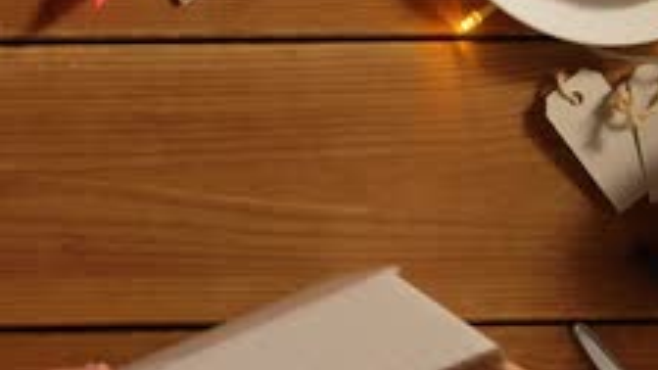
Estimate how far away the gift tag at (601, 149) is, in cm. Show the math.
Opposite edges: (557, 74), (645, 196)
True size ≈ 8.7 cm
Apparent size = √((645 - 557)² + (196 - 74)²) = 150 px
Focal length ≈ 1440 px
Depth = focal length · true size / apparent size = 1440 · 8.7 / 150 = 83.5 cm
